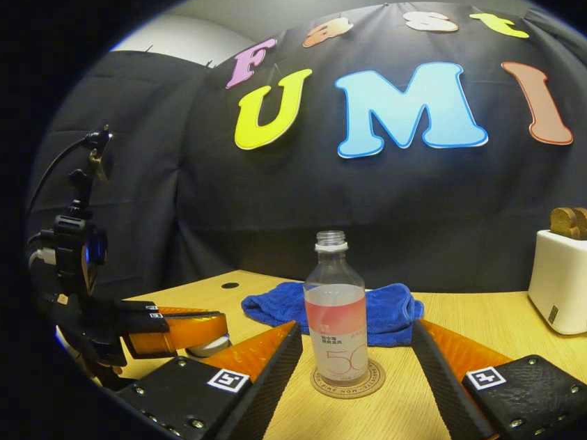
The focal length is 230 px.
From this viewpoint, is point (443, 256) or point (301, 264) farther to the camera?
point (301, 264)

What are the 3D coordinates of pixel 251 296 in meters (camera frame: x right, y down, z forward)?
(-0.095, 0.176, 0.435)

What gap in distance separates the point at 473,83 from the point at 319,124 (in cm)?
43.5

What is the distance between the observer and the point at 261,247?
0.729 m

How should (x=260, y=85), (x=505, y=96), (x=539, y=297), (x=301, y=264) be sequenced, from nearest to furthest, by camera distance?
(x=539, y=297) < (x=505, y=96) < (x=301, y=264) < (x=260, y=85)

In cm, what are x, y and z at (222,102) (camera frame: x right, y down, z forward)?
(-38.5, -62.4, 89.9)

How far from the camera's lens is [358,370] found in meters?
0.173

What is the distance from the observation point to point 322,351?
7.02 inches

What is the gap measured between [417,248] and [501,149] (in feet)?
1.064

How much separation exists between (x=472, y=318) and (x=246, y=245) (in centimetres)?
70.0

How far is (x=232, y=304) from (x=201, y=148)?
2.706ft

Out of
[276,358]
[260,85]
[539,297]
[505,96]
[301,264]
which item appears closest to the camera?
[276,358]

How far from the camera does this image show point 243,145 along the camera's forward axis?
2.508 ft

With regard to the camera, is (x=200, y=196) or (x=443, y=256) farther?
(x=200, y=196)

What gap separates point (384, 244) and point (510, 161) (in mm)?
369

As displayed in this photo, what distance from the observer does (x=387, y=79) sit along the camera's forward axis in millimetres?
444

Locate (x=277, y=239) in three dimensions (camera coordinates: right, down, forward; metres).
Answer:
(-0.050, 0.068, 0.681)

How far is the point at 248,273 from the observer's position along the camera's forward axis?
0.787 metres

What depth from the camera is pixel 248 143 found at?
750 mm

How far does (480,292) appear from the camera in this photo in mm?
335

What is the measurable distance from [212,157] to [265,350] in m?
0.942

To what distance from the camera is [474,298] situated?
32.2cm
